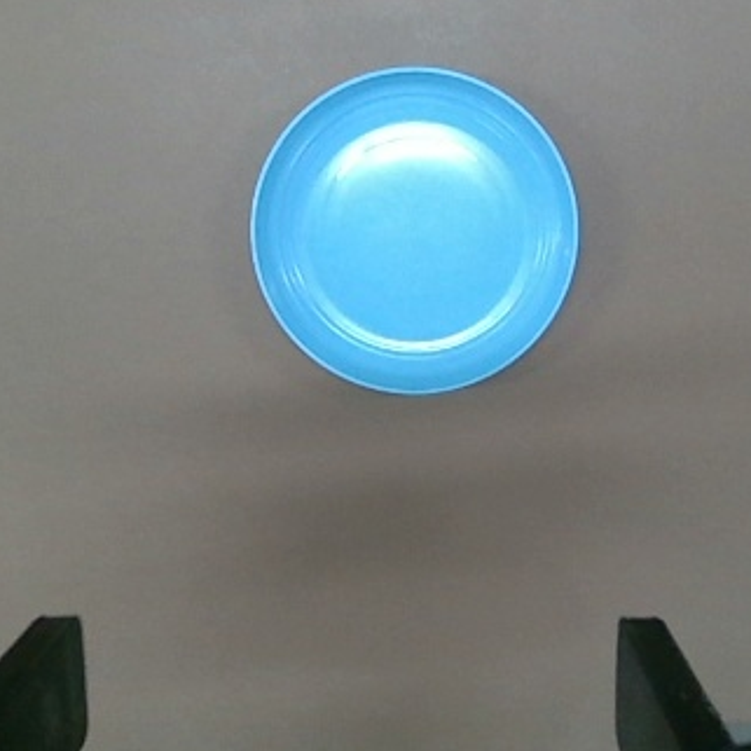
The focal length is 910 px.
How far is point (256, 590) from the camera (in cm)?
60.0
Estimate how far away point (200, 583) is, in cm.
59.9
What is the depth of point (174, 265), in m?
0.572
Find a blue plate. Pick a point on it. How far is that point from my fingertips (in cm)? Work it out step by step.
Where the fingertips would meet: pixel (352, 636), depth ≈ 16.4 cm
Blue plate: pixel (415, 214), depth ≈ 56.2 cm
Ahead = object depth − fingertip depth = 56.2 − 16.4 = 39.8 cm
Right of the fingertips ≈ 1.4 cm
Down from the fingertips ≈ -11.1 cm
Distance = √(ahead² + right² + down²) = √(39.8² + 1.4² + (-11.1)²) = 41.3 cm
